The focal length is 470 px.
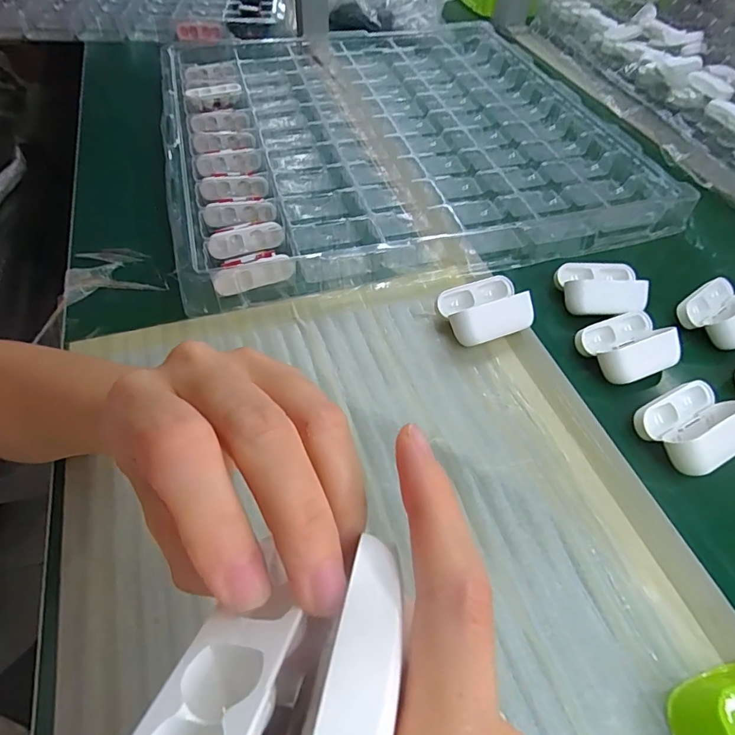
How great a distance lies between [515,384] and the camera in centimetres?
33.9

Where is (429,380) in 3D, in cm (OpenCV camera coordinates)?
(4.4, 0.9, 33.5)

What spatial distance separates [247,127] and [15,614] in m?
1.079

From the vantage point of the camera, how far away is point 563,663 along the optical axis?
9.08 inches

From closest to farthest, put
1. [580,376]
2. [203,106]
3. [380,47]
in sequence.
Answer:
[580,376] → [203,106] → [380,47]

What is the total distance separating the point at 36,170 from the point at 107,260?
1133mm

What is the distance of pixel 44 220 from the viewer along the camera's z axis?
45.74 inches

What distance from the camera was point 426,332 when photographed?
1.198 feet

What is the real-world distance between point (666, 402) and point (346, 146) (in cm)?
40.3

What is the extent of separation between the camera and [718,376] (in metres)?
0.367

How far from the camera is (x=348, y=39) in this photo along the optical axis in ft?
2.149

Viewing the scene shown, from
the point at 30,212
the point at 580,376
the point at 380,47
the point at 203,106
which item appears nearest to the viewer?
the point at 580,376

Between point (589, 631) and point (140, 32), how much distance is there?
0.892 meters

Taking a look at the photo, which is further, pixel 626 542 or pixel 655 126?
pixel 655 126

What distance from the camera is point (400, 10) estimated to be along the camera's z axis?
727 millimetres

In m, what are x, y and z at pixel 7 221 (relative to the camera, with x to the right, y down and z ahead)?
(-0.908, -0.368, 1.199)

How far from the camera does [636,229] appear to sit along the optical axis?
1.455ft

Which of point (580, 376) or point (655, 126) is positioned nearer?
point (580, 376)

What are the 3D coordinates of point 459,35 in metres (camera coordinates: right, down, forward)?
(0.135, -0.487, 0.697)

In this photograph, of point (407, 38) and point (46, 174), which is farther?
point (46, 174)

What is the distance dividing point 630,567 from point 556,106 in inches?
20.90

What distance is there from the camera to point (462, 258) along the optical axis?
1.348ft

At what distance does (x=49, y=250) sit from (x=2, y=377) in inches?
43.44
